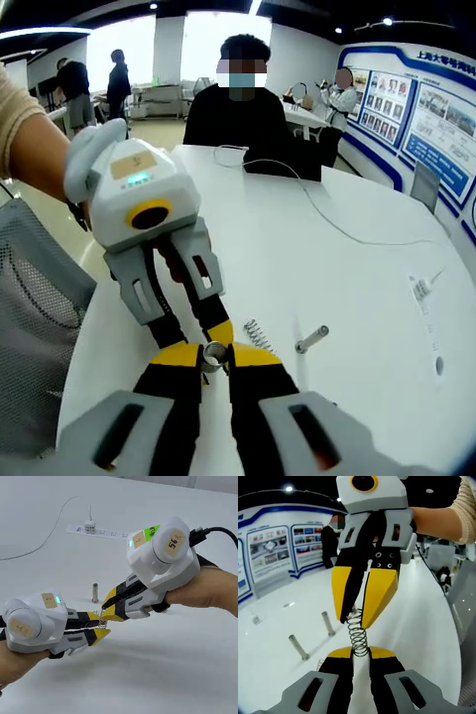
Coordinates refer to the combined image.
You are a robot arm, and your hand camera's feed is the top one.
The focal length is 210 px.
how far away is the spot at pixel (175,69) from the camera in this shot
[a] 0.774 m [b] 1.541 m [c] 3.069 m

c

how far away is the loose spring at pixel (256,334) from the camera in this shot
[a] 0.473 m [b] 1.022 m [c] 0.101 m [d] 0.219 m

d

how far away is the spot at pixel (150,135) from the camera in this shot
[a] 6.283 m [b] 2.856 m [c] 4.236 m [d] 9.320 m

b

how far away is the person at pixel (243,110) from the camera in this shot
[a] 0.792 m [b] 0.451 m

a

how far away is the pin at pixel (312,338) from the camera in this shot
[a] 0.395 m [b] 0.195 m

b

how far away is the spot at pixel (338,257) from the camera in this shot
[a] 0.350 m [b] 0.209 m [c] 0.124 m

a

